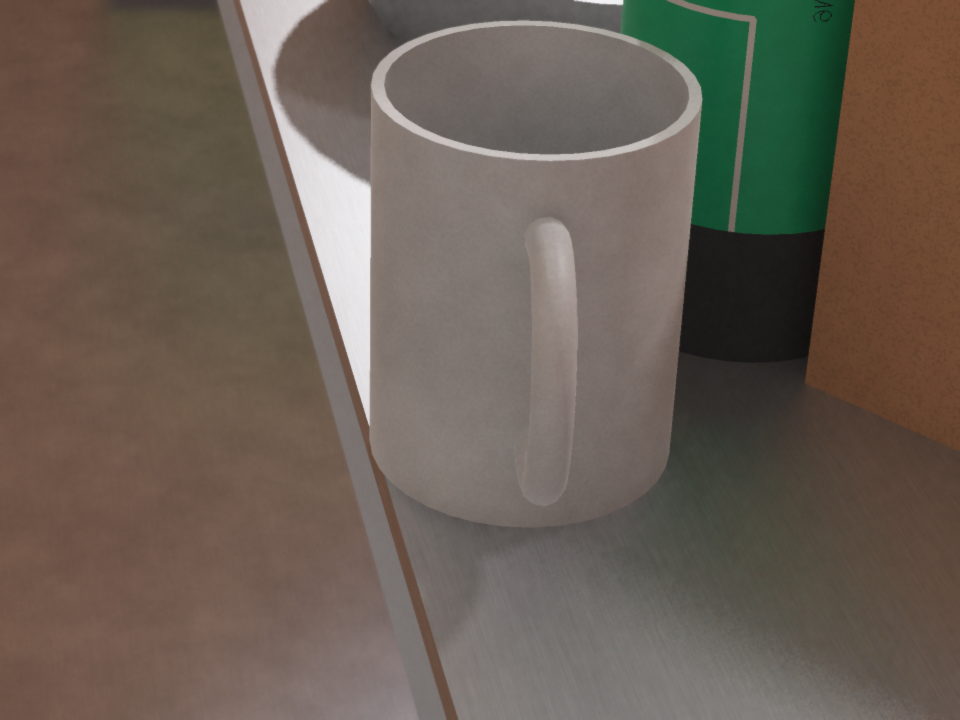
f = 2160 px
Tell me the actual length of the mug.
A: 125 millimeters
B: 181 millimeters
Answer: A
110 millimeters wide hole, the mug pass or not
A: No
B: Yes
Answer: B
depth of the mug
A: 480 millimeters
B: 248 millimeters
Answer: A
